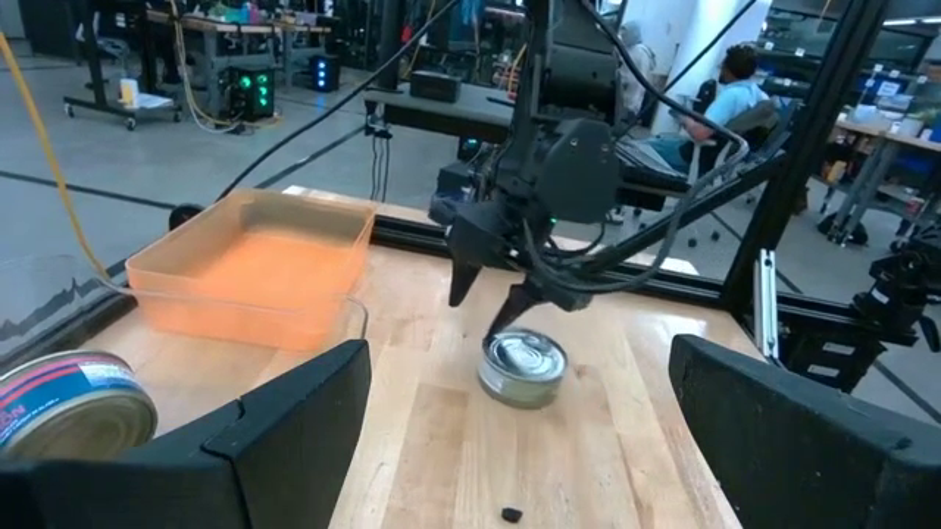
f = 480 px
Could you tell me the width of the can at (521, 372)?
a: 0.076 m
b: 0.108 m
Answer: a
Range to the can at (521, 372)?
a: 0.959 m
b: 0.445 m
Answer: b
